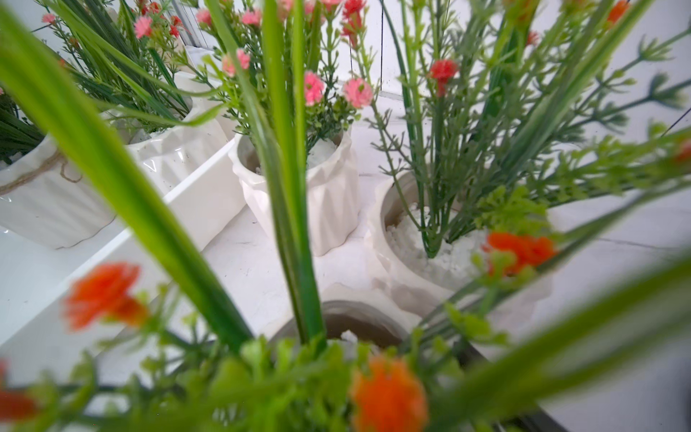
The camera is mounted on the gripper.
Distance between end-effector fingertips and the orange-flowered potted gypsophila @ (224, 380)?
About 0.064 meters
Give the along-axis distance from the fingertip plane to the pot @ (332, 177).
About 0.083 meters
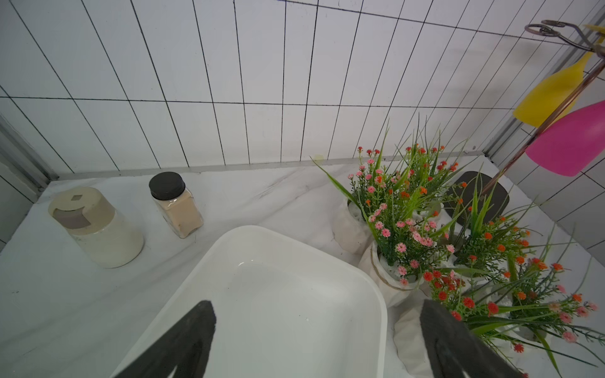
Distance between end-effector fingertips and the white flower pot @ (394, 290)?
About 0.241 meters
